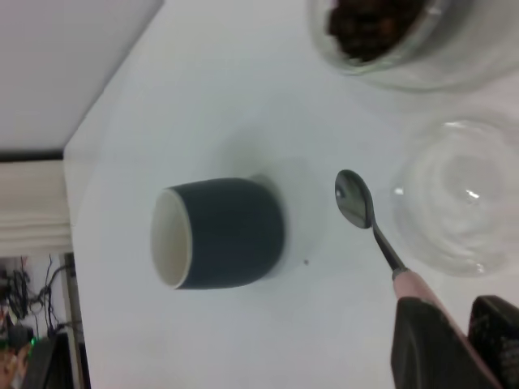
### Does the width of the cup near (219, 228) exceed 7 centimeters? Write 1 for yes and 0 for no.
1

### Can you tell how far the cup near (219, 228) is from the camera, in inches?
14.4

